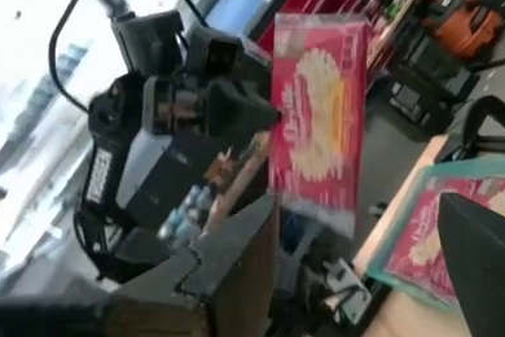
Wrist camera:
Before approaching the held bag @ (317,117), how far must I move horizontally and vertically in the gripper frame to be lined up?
left: 9 millimetres; down: 54 millimetres

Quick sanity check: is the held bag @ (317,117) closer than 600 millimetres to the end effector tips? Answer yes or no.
yes

